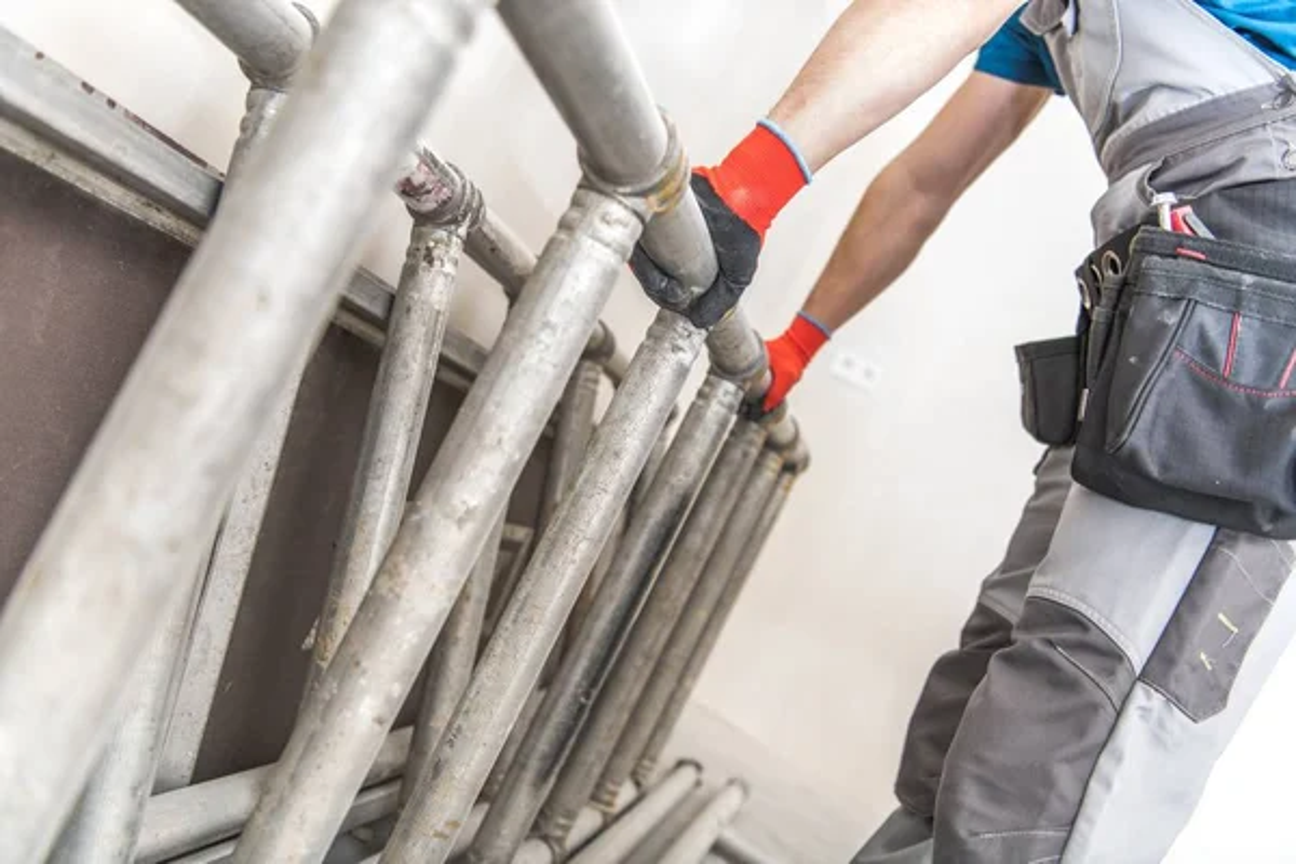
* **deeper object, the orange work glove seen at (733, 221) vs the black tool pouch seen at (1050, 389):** The black tool pouch.
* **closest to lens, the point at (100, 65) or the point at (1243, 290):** The point at (100, 65).
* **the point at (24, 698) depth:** 53.7 cm.
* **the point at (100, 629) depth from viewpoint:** 54.0 cm.
